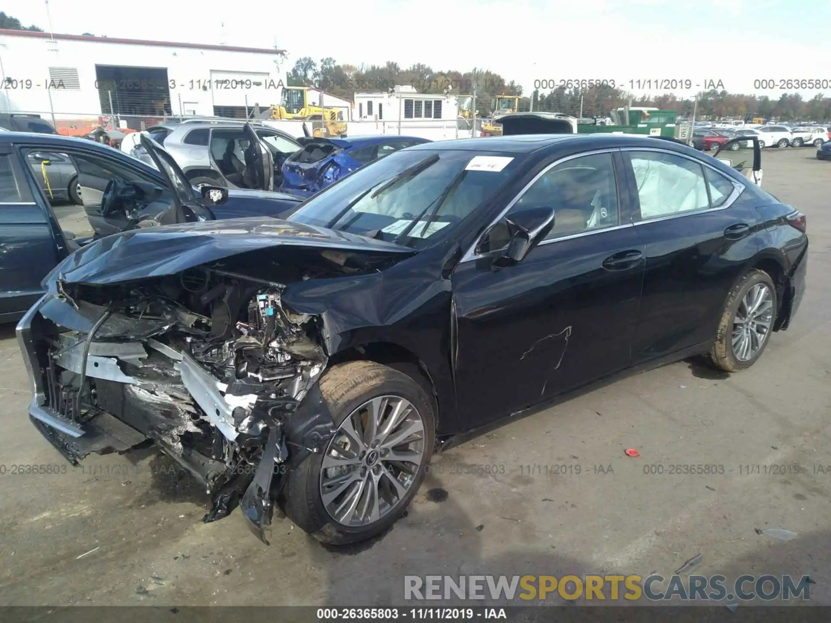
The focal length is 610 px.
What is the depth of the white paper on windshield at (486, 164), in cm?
350.4
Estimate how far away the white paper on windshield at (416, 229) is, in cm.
330.3
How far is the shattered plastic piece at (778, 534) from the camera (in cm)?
296.3
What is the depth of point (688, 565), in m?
2.76
